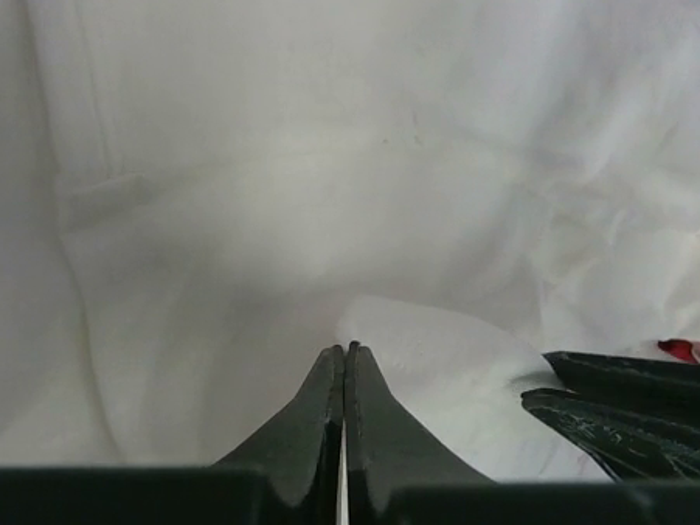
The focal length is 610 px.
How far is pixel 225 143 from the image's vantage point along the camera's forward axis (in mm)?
140

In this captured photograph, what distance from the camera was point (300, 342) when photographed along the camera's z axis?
0.595 feet

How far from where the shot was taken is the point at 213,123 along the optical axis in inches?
5.36

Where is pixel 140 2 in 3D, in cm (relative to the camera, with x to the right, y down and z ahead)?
(-4.0, -5.0, 11.7)

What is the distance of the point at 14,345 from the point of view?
119mm

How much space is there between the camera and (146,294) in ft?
0.449

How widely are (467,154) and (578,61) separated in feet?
0.213

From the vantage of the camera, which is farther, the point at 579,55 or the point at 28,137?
the point at 579,55

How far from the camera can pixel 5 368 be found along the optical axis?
4.70 inches

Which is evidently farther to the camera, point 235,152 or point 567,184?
point 567,184

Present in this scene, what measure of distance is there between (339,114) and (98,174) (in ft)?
0.229

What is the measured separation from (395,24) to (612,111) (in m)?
0.132

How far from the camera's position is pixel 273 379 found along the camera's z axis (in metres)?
0.178

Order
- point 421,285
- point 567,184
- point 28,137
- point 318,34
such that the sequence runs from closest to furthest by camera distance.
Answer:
point 28,137
point 318,34
point 421,285
point 567,184

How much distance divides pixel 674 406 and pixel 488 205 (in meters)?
0.098

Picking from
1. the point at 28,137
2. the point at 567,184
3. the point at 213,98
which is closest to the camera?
the point at 28,137

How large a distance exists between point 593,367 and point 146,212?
0.130 m

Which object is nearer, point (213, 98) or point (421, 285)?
point (213, 98)

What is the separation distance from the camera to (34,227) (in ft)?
0.378

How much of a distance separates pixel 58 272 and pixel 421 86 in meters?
0.121

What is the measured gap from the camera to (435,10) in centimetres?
18.7

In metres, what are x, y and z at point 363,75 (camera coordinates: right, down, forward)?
(0.004, -0.052, 0.171)

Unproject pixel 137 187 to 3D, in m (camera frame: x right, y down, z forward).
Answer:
(-0.044, -0.016, 0.126)
